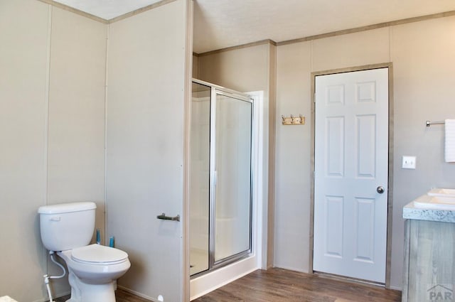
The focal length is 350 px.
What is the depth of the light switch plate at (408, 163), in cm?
306.2
